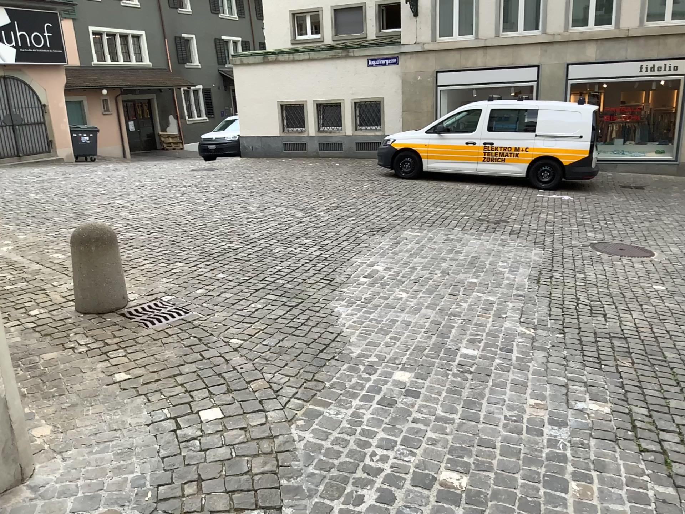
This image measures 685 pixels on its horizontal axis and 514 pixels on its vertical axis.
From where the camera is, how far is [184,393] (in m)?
3.17

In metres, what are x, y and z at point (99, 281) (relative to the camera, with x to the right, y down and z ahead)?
(-1.84, 0.18, 4.42)

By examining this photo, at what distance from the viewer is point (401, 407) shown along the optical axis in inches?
122

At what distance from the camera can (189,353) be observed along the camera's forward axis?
3678 mm

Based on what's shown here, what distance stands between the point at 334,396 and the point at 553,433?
1154 millimetres

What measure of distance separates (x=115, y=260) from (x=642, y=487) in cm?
379

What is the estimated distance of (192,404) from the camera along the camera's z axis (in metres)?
3.05

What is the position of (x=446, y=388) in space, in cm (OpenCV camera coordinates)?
(64, 76, 333)

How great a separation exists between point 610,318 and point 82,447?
3966mm

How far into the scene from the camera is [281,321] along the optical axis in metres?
4.27

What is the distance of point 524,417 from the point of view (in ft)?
9.91

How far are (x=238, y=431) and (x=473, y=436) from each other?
1167 mm

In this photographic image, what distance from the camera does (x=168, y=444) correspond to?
2.68 meters

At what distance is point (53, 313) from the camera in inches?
172

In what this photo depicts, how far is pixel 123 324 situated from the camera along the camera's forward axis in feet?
13.7

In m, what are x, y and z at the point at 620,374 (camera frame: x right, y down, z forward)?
(1.80, 0.74, 3.61)

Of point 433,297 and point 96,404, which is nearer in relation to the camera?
point 96,404

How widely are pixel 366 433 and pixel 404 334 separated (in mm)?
1363

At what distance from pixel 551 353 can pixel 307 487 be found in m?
2.20
